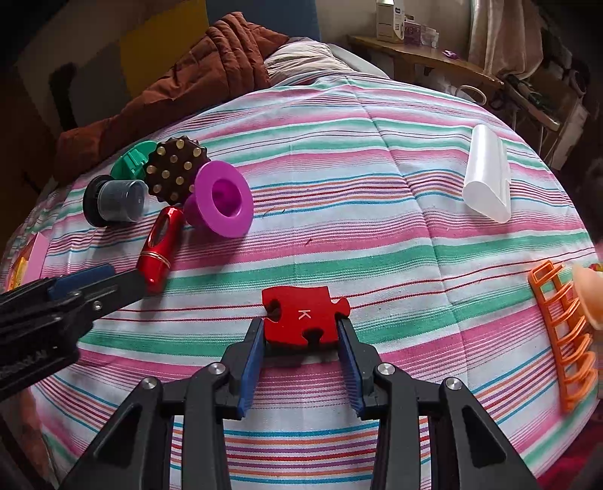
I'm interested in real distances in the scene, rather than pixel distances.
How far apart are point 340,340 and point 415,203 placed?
4.92 inches

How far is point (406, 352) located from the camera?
0.114 metres

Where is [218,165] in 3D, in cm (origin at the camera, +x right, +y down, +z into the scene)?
(-5.7, -6.9, 14.6)

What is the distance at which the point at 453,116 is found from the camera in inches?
9.38

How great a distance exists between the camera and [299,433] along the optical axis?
0.321 ft

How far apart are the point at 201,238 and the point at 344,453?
0.575ft

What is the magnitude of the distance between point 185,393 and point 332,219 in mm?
141

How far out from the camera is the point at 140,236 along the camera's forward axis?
0.181 metres

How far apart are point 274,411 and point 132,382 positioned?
10.4 cm

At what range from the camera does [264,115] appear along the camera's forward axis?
0.249 m

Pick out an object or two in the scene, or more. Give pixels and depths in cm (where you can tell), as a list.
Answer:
- striped bed cover (377, 225): 15.8 cm
- white translucent tube (488, 175): 14.3 cm
- red lipstick case (160, 247): 14.5 cm
- orange rack (565, 335)

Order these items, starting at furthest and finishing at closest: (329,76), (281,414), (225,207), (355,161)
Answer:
(329,76) > (355,161) > (225,207) > (281,414)

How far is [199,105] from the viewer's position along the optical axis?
0.288 metres

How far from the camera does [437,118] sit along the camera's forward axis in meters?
0.234

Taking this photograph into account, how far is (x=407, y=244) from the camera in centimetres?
14.7

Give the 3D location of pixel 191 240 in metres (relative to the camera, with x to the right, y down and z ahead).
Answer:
(-0.087, -0.019, 0.170)

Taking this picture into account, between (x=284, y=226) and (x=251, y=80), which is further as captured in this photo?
(x=251, y=80)

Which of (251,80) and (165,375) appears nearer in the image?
(165,375)
